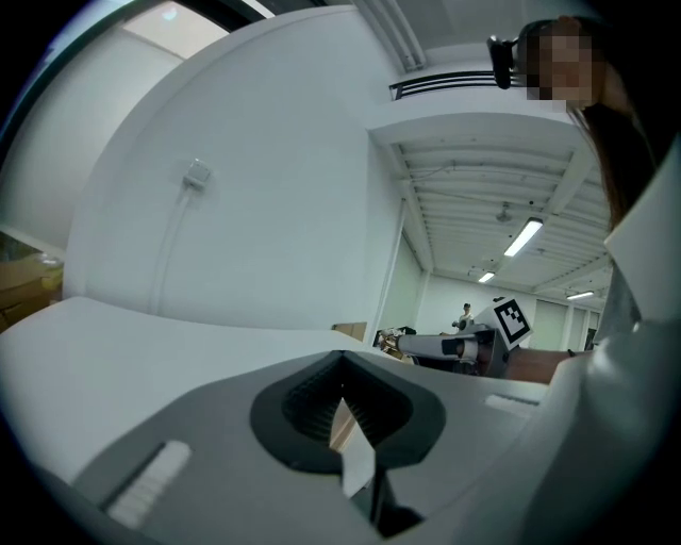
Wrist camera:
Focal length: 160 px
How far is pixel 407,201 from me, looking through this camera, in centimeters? 209.2 cm
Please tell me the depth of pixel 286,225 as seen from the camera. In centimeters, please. 76.2 cm
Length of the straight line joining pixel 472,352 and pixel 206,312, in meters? 0.787 m
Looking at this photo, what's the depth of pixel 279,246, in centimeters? 75.0 cm
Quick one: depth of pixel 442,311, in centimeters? 426.4 cm
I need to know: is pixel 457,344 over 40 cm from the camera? no
